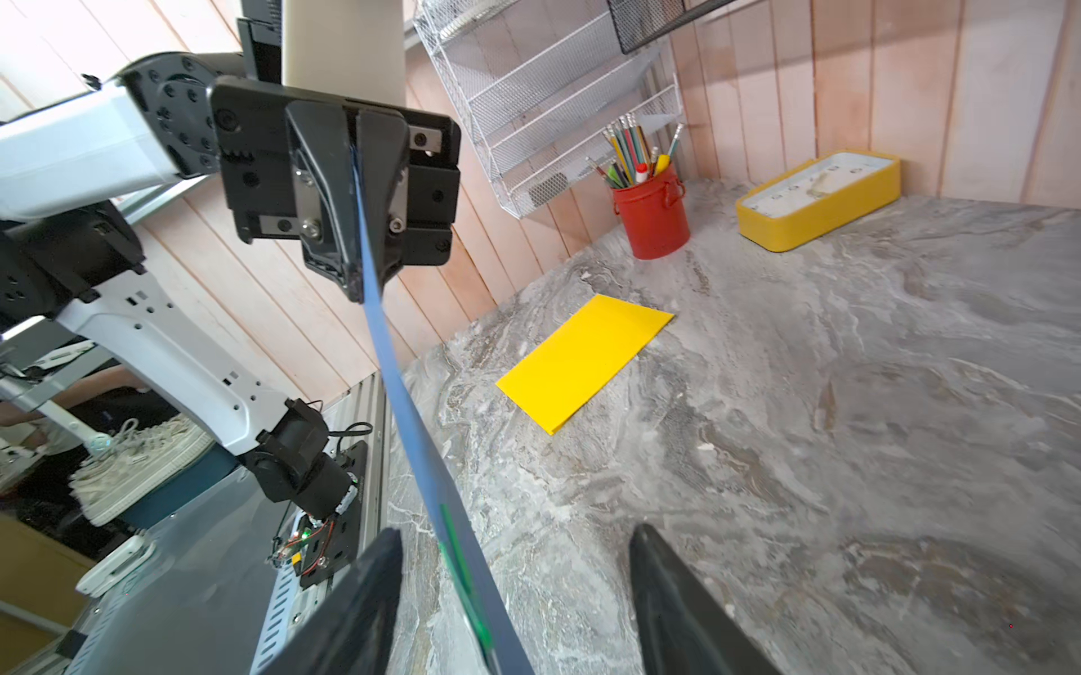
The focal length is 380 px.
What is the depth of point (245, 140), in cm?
14.7
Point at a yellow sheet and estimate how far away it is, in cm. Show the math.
Pixel: (557, 378)
Edges: (523, 409), (634, 304)
Span in the image = √((634 − 523)² + (409 − 304)²) = 153 px
Real span ≈ 20.6 cm
Depth = focal length × real span ÷ span in the image = 380 × 20.6 ÷ 153 = 51.2 cm
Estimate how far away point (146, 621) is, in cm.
53.4
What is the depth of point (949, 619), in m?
0.195
